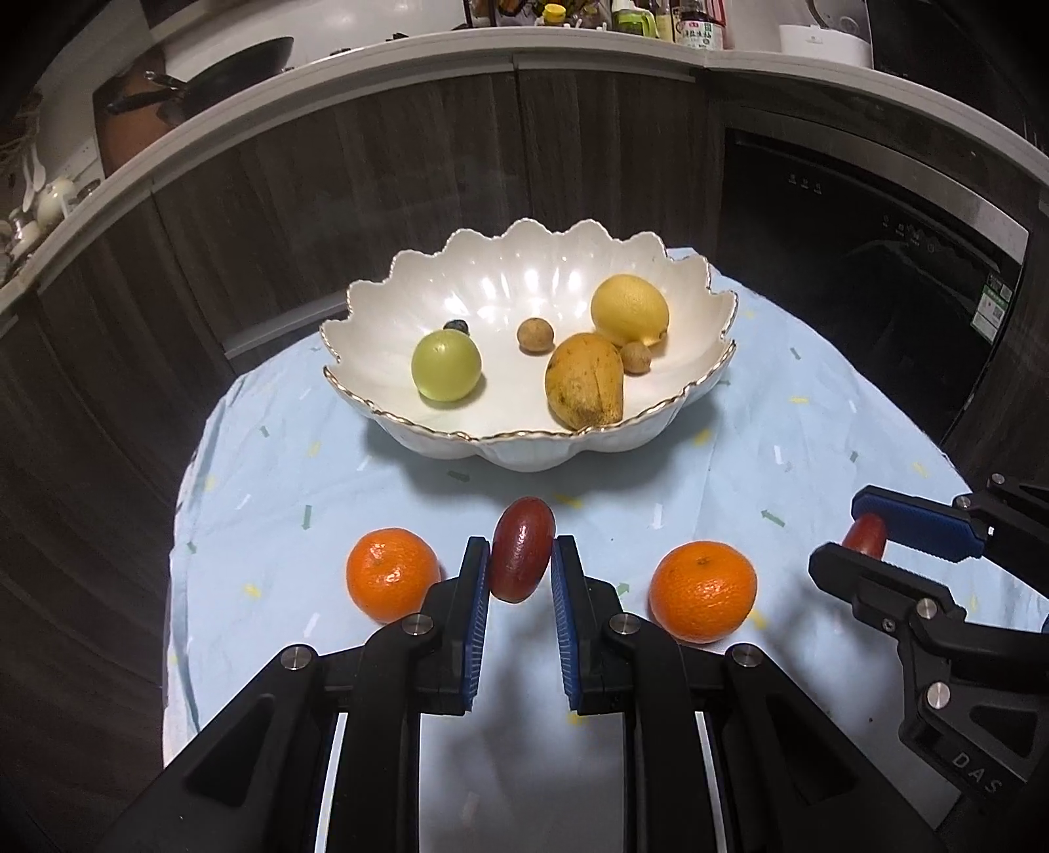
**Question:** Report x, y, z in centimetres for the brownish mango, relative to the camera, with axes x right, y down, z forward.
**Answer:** (3.7, -3.8, 22.9)

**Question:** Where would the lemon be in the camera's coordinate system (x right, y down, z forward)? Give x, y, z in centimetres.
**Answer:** (7.6, -9.4, 26.1)

